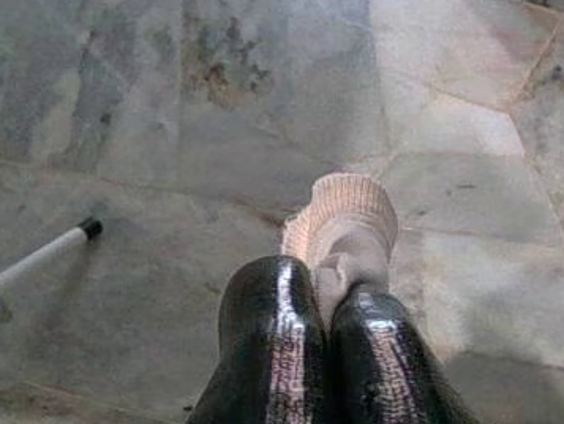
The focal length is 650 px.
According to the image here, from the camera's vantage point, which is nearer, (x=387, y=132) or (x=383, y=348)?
(x=383, y=348)

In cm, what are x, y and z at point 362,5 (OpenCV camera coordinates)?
(12.6, -32.2, 102.3)

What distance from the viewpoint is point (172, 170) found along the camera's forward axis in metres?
0.936

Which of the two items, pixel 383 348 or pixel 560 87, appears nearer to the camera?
pixel 383 348

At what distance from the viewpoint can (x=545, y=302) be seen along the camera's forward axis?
0.756 m

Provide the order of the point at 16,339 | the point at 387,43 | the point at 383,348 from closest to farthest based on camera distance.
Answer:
the point at 383,348, the point at 16,339, the point at 387,43

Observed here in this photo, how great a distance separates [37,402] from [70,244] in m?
0.214

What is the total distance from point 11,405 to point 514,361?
24.85 inches

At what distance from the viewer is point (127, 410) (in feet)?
2.541

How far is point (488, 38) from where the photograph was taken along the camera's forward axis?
0.953 meters

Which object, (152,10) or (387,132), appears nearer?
(387,132)

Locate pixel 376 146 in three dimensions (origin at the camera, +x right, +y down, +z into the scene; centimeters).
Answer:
(13.1, -8.9, 89.5)

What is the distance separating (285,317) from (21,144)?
1030 millimetres

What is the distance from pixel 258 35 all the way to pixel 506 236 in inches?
19.72

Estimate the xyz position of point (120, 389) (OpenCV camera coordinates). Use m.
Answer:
(-0.206, 0.227, 0.789)

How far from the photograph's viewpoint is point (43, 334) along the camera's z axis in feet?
2.774

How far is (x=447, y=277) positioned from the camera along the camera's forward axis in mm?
790

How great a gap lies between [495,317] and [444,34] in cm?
44.5

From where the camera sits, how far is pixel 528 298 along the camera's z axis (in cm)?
76.2

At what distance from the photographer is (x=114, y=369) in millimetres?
805

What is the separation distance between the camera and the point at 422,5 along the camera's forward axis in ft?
3.289

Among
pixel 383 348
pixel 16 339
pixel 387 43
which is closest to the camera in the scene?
pixel 383 348

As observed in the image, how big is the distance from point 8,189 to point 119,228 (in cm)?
20.9
